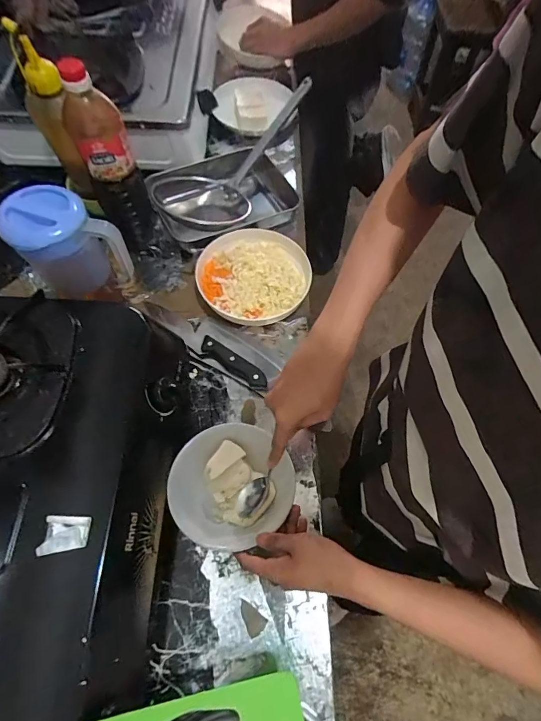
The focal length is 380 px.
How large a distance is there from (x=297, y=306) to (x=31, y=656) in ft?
1.961

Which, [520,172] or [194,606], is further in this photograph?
[194,606]

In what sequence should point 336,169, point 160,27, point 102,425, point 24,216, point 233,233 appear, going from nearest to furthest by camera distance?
point 24,216 < point 102,425 < point 233,233 < point 160,27 < point 336,169

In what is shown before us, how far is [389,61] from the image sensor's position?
1.097 m

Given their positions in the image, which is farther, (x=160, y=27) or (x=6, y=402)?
(x=160, y=27)

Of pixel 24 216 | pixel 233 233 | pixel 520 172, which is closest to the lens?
pixel 520 172

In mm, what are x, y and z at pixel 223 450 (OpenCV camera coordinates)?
(-60, 121, 503)

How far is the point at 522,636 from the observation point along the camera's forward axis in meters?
0.273

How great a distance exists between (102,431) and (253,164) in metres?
0.592

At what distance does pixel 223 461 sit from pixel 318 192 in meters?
1.212

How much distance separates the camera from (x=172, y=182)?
0.772m

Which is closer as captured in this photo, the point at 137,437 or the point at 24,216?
the point at 24,216

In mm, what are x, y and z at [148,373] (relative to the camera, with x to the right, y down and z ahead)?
(-183, 23, 597)

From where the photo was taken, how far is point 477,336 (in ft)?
0.905

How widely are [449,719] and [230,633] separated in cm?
106.2

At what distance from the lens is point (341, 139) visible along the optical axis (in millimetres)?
1264

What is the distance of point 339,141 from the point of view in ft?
4.147

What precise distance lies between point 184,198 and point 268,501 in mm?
620

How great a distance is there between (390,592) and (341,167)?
1.374 meters

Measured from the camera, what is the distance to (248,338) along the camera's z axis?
644mm

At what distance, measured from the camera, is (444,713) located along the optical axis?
99.4 centimetres

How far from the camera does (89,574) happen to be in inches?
21.85

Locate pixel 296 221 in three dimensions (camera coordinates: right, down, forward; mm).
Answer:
(55, -266, 764)
